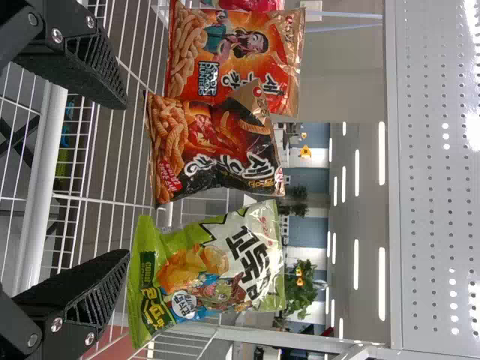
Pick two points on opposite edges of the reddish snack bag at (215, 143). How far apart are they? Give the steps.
Actual size ≈ 17.0 cm
Endpoints: (152, 150), (274, 137)
Size in pixels = √((274 - 152)² + (150 - 137)²) = 123 px
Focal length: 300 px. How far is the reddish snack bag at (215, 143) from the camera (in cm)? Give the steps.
Depth = focal length · actual size / size in pixels = 300 · 17.0 / 123 = 41.5 cm
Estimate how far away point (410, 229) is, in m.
0.422
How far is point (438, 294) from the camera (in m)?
0.404
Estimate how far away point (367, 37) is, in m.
1.501
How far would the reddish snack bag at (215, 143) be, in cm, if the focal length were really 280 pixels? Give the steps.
Depth = focal length · actual size / size in pixels = 280 · 17.0 / 123 = 38.7 cm
